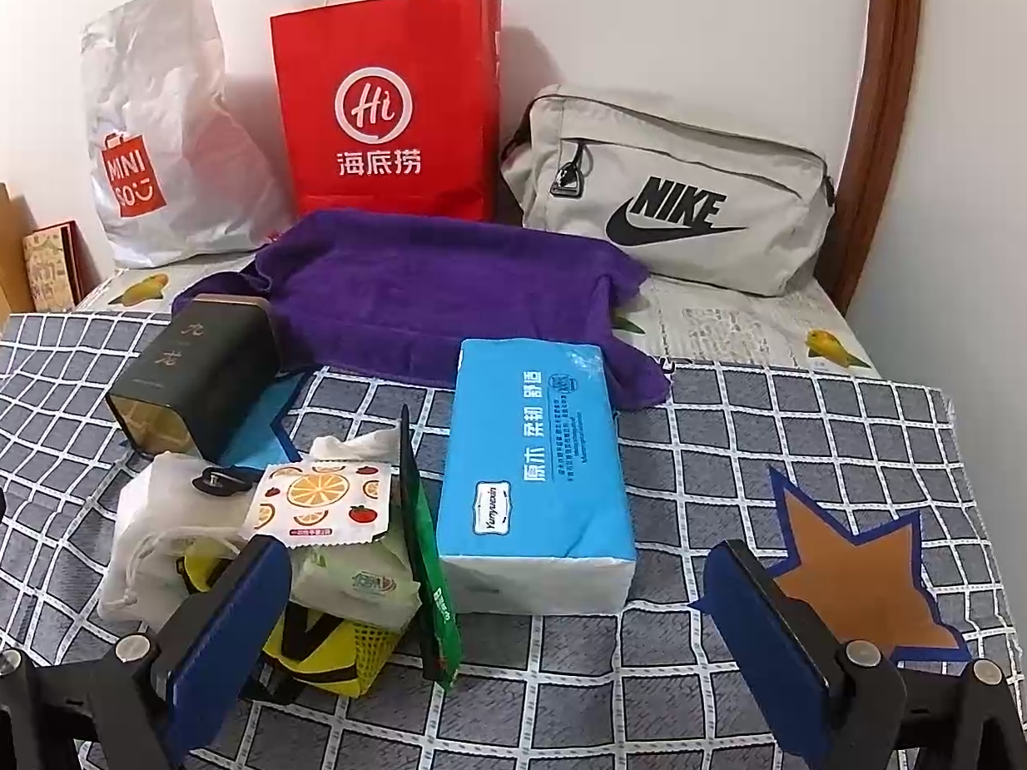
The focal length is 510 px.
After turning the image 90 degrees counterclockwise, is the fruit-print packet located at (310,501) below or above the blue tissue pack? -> below
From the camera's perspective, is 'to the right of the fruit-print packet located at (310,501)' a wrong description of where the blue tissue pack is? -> no
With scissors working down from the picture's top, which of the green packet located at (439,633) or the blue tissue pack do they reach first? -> the blue tissue pack
